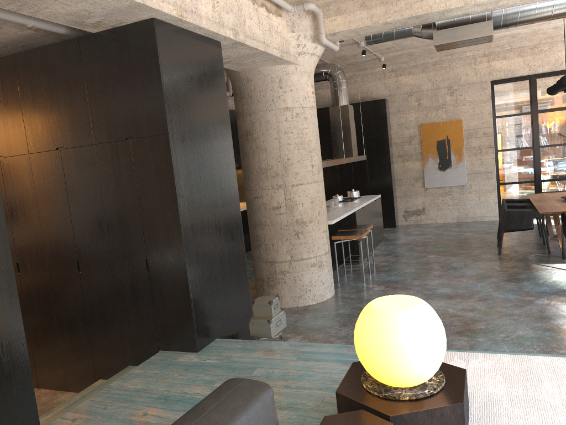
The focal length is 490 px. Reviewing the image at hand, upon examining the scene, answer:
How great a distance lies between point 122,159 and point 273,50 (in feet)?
7.50

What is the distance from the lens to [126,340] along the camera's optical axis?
413cm

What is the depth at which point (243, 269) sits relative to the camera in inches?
184

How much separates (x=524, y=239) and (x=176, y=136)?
7.30 m

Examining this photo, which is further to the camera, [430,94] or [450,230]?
[430,94]

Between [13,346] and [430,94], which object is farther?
[430,94]

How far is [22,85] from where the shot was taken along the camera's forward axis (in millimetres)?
4170

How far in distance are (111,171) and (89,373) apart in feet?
6.01

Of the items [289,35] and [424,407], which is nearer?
[424,407]

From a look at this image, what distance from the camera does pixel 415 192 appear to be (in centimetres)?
1172

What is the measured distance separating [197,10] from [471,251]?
6.29 metres

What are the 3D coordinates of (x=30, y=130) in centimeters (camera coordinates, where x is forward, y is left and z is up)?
(421, 216, 70)

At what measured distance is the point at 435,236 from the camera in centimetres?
999

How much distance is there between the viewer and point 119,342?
4162 millimetres

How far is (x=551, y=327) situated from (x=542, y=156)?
7.22 metres

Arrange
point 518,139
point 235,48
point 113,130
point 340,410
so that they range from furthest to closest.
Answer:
point 518,139
point 235,48
point 113,130
point 340,410

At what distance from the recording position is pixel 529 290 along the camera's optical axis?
19.4 ft

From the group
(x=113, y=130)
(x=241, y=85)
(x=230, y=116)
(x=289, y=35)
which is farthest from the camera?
(x=230, y=116)

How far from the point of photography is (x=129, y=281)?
403 cm

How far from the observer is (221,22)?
14.0ft

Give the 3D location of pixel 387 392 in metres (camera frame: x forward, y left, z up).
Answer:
(2.40, -0.51, -0.88)

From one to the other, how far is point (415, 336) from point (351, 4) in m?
4.56

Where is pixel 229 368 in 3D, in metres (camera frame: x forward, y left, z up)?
(3.51, 0.38, -1.11)
